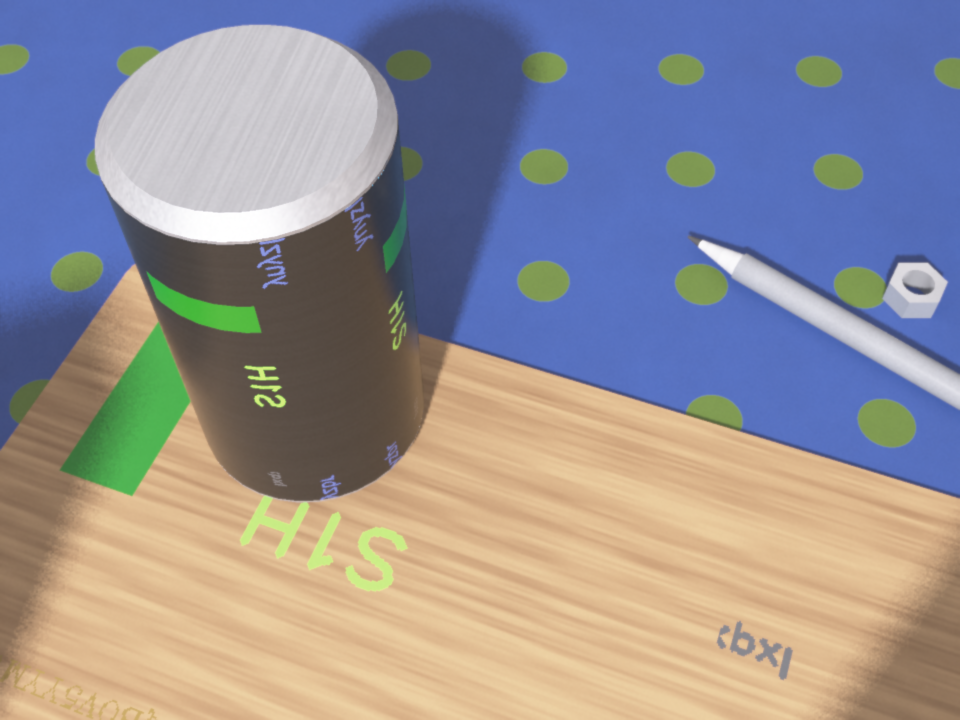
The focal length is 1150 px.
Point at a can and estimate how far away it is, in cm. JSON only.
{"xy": [274, 251], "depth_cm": 23.9}
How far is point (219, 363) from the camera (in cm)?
27.4
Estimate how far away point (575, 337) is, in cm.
36.8
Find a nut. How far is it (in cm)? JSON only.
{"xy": [917, 280], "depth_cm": 37.5}
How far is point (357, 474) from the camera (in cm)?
32.3
